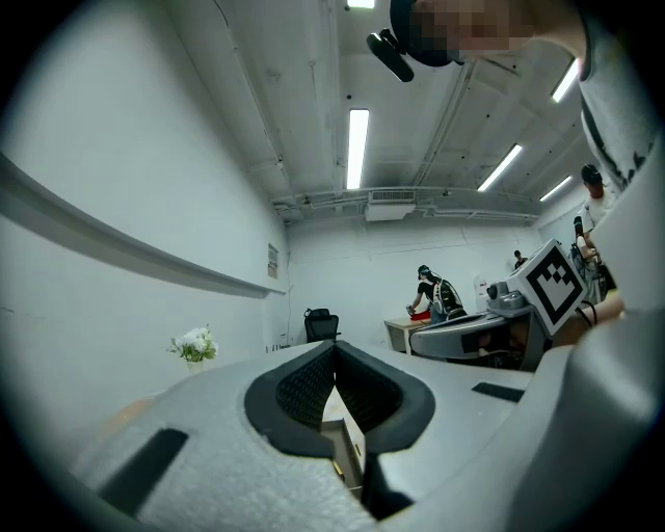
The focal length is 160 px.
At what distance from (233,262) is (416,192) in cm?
379.9

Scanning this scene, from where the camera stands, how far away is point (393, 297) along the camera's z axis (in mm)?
3059

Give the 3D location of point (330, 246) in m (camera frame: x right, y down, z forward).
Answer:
(-0.058, -0.378, 3.408)

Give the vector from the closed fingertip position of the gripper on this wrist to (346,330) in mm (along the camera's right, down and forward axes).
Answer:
(245, 1262, 2806)

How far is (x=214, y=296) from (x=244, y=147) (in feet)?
6.289

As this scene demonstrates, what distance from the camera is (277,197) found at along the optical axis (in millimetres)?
2629

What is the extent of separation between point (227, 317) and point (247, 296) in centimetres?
49.8

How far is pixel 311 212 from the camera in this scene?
140.54 inches

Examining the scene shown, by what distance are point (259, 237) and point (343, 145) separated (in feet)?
6.109

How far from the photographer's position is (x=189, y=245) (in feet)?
3.018

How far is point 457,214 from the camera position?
3094 mm

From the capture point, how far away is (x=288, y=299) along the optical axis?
311.3cm

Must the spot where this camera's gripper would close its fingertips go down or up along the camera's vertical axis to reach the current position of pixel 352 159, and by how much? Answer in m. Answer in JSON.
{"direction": "up", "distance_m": 1.409}

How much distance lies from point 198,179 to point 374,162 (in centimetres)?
268.6

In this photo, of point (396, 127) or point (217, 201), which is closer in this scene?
point (217, 201)

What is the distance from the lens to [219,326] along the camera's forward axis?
1.269 metres

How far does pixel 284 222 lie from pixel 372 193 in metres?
2.029

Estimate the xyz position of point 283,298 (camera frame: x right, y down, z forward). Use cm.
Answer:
(-99.7, 68.9, 297.0)

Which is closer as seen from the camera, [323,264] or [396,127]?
[396,127]

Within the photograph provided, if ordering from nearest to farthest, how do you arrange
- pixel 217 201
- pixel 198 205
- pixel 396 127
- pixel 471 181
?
pixel 198 205 < pixel 217 201 < pixel 396 127 < pixel 471 181

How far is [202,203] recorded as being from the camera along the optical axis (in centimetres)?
105.3

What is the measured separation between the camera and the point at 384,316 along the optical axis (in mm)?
2965

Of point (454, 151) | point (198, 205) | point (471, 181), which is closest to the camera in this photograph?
point (198, 205)

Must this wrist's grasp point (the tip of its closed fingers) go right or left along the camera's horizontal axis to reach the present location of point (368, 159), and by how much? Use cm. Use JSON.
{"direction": "right", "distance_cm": 61.1}

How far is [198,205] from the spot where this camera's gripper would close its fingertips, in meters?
1.542

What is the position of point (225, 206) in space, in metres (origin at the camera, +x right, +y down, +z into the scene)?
(-1.123, -0.604, 1.393)

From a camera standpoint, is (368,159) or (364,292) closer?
(368,159)
